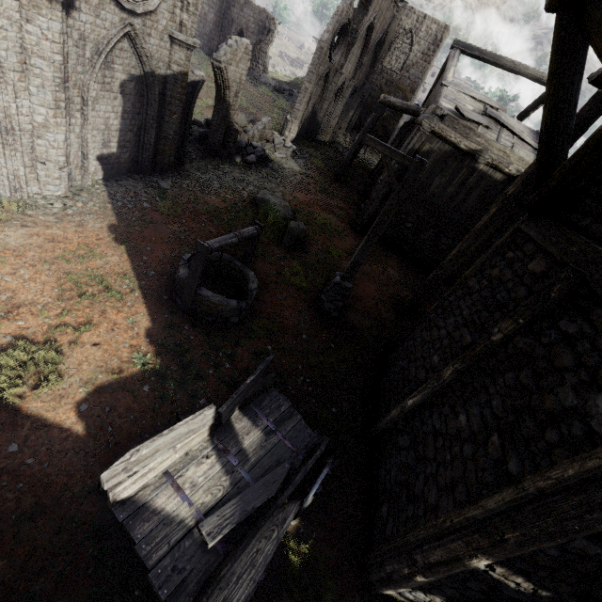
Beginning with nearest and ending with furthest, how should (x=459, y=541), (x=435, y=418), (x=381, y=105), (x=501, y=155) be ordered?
(x=459, y=541)
(x=435, y=418)
(x=501, y=155)
(x=381, y=105)

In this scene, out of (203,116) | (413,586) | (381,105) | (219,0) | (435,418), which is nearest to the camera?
(413,586)

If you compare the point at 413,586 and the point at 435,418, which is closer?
the point at 413,586

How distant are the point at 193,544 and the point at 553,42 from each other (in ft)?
29.2

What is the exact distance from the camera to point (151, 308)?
22.6 ft

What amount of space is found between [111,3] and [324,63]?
14.6 m

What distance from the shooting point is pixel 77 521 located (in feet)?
13.2

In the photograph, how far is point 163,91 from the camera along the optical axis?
962 cm

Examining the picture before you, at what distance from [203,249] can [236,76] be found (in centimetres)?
1013

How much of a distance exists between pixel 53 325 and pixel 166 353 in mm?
2068

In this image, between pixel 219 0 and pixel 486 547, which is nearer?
pixel 486 547

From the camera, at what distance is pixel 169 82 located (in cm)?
951

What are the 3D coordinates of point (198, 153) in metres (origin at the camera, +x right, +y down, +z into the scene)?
(-4.57, -6.59, 13.48)

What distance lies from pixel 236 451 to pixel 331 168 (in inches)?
742

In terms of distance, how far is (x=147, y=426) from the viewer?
517cm

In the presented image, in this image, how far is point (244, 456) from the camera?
185 inches

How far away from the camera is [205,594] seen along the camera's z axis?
3166mm

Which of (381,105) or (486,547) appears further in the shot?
(381,105)

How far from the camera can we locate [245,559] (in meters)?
3.45

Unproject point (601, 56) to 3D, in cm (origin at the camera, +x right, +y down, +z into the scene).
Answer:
(392, -319, 393)

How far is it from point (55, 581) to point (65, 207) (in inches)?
317

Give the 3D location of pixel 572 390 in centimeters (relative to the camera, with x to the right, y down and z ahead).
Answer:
(301, 99, 333)

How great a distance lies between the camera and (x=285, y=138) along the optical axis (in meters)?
18.6
